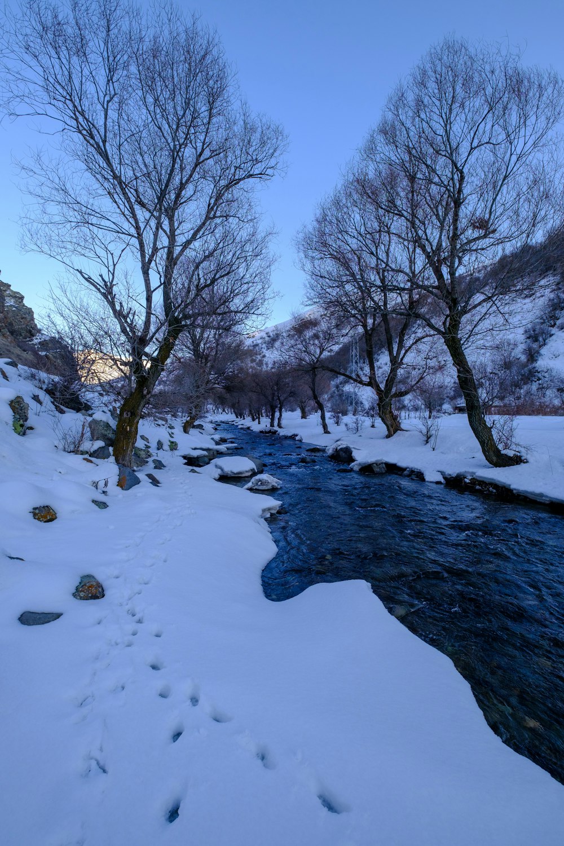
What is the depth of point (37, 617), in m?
2.361
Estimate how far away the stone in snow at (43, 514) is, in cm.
412.1
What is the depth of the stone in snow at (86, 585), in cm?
281.7
